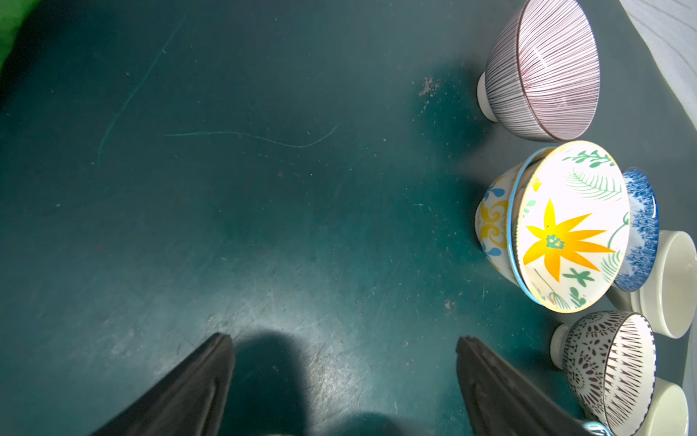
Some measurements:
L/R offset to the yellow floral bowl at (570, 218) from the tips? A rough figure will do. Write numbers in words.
Twenty centimetres to the right.
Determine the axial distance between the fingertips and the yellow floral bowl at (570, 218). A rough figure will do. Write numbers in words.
Thirteen centimetres.
